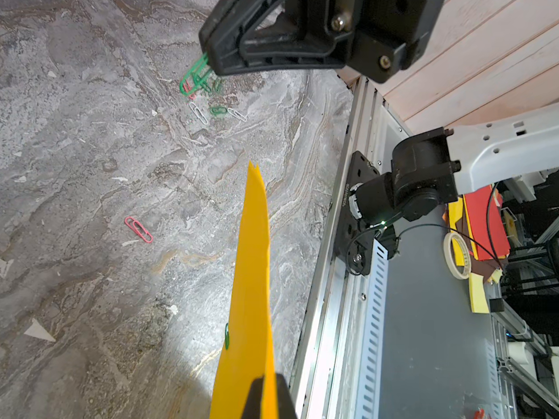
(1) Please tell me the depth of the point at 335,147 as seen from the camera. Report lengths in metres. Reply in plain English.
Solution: The point at 335,147 is at a depth of 0.488 m.
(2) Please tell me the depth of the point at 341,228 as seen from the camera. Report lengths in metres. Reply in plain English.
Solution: The point at 341,228 is at a depth of 0.422 m.
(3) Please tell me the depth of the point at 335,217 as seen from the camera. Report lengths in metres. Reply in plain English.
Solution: The point at 335,217 is at a depth of 0.431 m.
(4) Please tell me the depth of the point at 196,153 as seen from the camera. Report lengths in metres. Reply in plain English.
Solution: The point at 196,153 is at a depth of 0.316 m.
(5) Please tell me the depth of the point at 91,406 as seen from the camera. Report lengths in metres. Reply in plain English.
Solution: The point at 91,406 is at a depth of 0.198 m.
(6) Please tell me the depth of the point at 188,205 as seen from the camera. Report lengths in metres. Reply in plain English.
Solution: The point at 188,205 is at a depth of 0.291 m.
